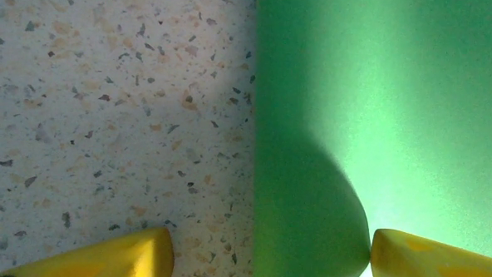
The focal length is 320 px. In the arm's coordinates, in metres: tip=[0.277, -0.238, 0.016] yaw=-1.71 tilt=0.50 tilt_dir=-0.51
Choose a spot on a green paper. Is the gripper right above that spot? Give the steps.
Green paper: pixel (383, 89)
Going straight down, the gripper lands at: (269, 245)
Error right in the picture: about 0.036 m
Error up in the picture: about 0.045 m
Picture right, in the arm's axes = (cos(yaw), sin(yaw)) = (cos(-1.71), sin(-1.71)) = (-0.139, -0.990)
Picture up, in the arm's axes = (-sin(yaw), cos(yaw)) = (0.990, -0.139)
Move = error right * picture right + error up * picture up = 0.036 * (-0.139, -0.990) + 0.045 * (0.990, -0.139) = (0.040, -0.042) m
New position = tip + move = (0.277, -0.238) + (0.040, -0.042) = (0.317, -0.280) m
Length of the move = sqrt(0.040^2 + (-0.042)^2) = 0.058 m
Lined up (within 0.02 m)? 0.058 >= 0.02, so no
